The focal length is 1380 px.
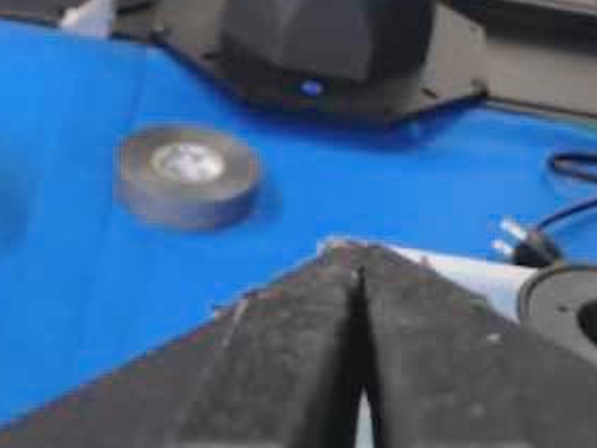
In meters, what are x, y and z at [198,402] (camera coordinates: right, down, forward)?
(-0.007, 0.013, 0.100)

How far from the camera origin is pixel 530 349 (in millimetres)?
111

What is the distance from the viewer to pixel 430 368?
0.107 m

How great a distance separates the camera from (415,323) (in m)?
0.119

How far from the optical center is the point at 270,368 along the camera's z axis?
0.357 ft

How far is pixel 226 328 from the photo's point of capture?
4.67 inches

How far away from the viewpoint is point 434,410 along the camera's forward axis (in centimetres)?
9.7

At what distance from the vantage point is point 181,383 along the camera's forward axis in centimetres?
10.5

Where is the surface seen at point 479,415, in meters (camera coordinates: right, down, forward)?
(0.013, 0.013, 0.096)

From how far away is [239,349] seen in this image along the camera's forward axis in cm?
11.3

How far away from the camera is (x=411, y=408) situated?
0.331 feet
